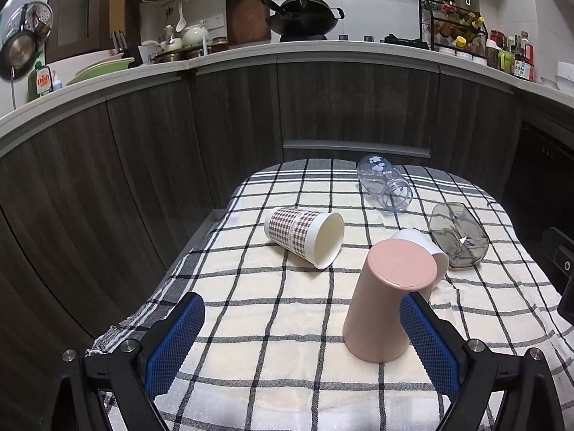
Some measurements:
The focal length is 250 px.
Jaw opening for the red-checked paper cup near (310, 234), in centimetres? Approximately 5.9 cm.
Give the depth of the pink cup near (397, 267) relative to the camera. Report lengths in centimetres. 17.0 cm or so.
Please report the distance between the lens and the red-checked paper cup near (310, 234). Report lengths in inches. Close to 11.3 in.
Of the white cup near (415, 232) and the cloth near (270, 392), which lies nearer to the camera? Looks like the cloth.
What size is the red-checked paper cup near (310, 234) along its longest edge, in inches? close to 4.1 in
